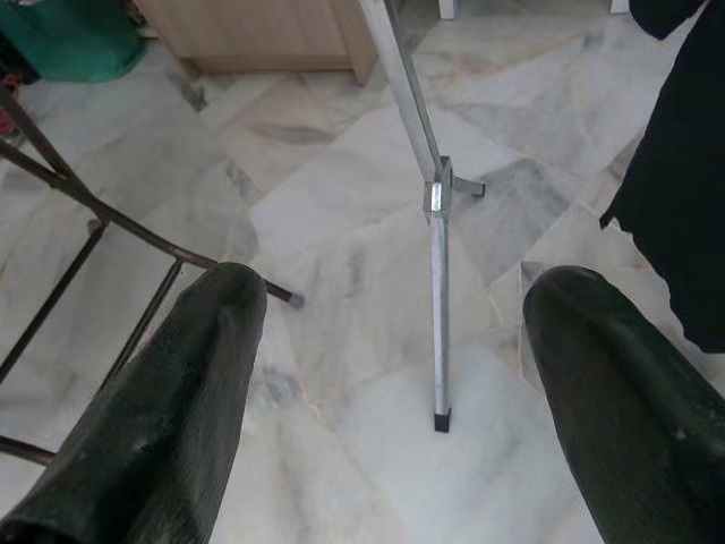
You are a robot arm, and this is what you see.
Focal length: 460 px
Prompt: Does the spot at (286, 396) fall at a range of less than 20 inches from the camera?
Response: no

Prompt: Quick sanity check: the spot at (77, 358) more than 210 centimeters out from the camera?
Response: no

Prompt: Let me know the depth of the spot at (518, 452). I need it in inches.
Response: 25.8 inches

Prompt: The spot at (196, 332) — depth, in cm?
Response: 7.1 centimeters

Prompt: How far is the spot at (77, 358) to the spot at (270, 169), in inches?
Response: 22.7 inches

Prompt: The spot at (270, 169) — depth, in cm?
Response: 104.7 centimeters

